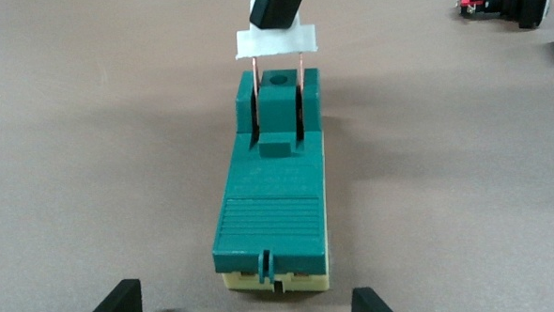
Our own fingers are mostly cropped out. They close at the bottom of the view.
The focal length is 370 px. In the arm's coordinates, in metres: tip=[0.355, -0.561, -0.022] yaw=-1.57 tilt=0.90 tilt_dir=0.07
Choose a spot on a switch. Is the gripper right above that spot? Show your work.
Switch: pixel (273, 207)
Spot straight below the gripper: (248, 301)
Error right in the image ≈ 0.016 m
Error up in the image ≈ 0.018 m
Image right, in the arm's axes = (cos(yaw), sin(yaw)) = (cos(-1.57), sin(-1.57)) = (0.001, -1.000)
Image up, in the arm's axes = (-sin(yaw), cos(yaw)) = (1.000, 0.001)
Move = error right × image right + error up × image up = 0.016 × (0.001, -1.000) + 0.018 × (1.000, 0.001) = (0.018, -0.016) m
New position = tip + move = (0.355, -0.561) + (0.018, -0.016) = (0.373, -0.577) m
Length of the move = √(0.018² + (-0.016)²) = 0.024 m
Lined up (within 0.02 m)? 0.024 ≥ 0.02, so no
